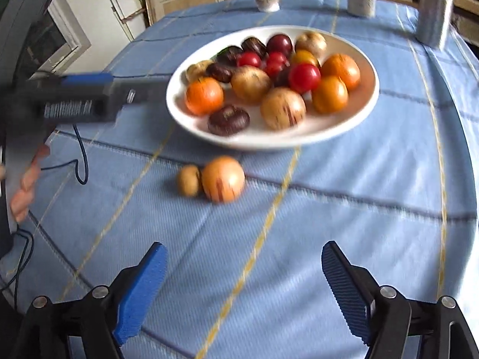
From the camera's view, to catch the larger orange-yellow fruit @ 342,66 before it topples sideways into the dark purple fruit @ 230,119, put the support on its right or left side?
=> left
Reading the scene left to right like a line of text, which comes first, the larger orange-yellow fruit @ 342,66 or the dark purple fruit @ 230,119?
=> the dark purple fruit
